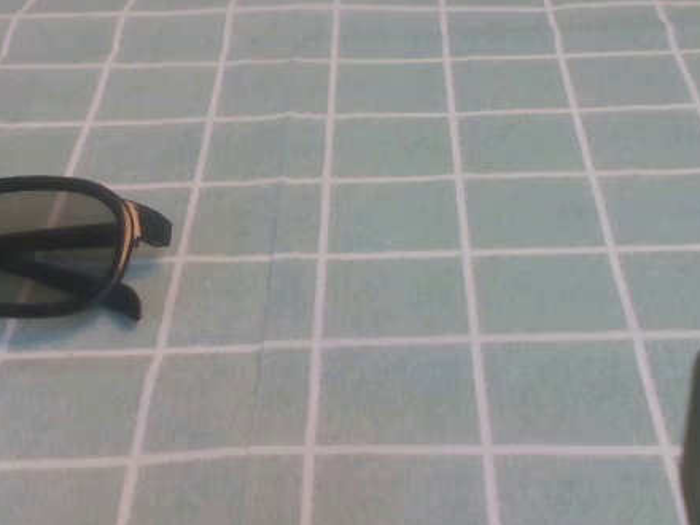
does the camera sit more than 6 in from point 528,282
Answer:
Yes.
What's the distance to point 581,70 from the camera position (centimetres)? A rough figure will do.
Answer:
41 cm.
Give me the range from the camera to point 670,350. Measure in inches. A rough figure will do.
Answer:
12 in.
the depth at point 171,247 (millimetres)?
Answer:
354 mm.
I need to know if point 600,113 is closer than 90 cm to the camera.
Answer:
Yes.
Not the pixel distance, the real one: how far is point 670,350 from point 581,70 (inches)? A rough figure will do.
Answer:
6 in.
